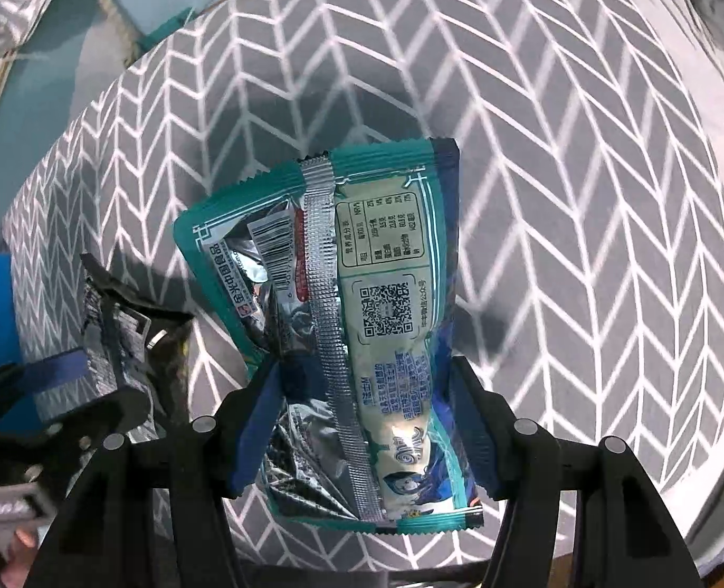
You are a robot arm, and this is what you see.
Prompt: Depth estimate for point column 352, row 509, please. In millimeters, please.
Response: 109

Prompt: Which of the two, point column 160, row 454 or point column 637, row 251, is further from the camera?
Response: point column 637, row 251

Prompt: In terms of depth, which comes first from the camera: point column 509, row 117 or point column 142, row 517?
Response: point column 142, row 517

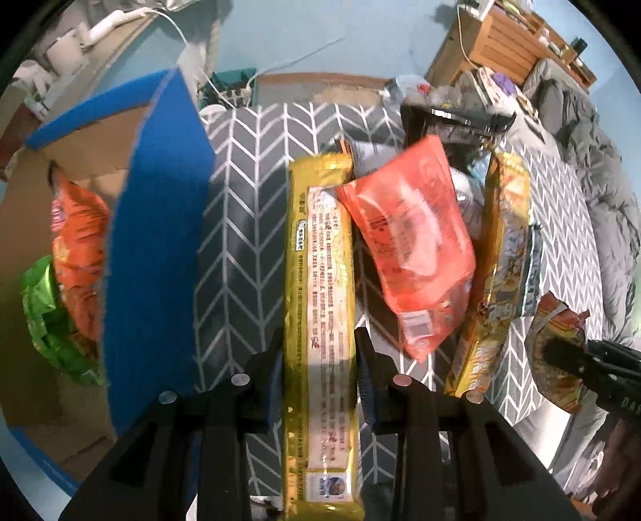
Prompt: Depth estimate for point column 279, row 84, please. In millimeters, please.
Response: 1010

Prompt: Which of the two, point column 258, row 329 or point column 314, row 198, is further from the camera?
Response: point column 258, row 329

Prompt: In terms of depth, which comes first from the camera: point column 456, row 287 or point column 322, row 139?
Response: point column 456, row 287

